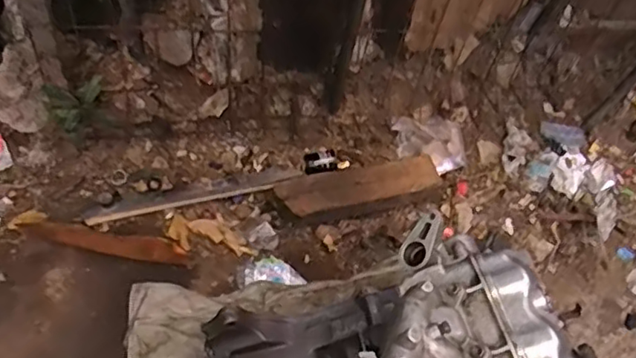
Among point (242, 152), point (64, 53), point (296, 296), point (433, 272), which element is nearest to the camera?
point (433, 272)

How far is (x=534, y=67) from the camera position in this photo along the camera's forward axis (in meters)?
1.66

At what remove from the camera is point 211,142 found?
5.163ft

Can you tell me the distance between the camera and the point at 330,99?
5.192 feet

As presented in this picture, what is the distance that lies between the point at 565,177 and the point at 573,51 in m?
0.37

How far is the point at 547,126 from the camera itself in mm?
1754

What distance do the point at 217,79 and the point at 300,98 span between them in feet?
0.73

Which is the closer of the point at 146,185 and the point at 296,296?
the point at 296,296

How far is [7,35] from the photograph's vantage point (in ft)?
4.61

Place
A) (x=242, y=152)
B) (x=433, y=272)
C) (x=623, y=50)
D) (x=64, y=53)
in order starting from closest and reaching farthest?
(x=433, y=272) → (x=64, y=53) → (x=242, y=152) → (x=623, y=50)

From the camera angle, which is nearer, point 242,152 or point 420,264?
point 420,264

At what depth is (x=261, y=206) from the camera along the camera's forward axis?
1.55 meters

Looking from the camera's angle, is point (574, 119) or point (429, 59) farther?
point (574, 119)

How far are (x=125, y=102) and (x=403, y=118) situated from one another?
2.415ft

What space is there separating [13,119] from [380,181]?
3.109 feet

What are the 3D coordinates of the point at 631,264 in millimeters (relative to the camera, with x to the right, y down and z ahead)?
(878, 238, 1657)

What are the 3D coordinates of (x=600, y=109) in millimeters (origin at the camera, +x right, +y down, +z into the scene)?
(848, -208, 1773)

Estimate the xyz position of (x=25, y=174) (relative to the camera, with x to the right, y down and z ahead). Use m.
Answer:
(-0.737, -0.012, 1.490)

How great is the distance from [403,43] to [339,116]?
10.65 inches

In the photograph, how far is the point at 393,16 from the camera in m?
1.38

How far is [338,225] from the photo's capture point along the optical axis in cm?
156.2

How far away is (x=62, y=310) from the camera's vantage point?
1.35 metres

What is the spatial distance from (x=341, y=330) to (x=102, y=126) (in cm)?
109.8
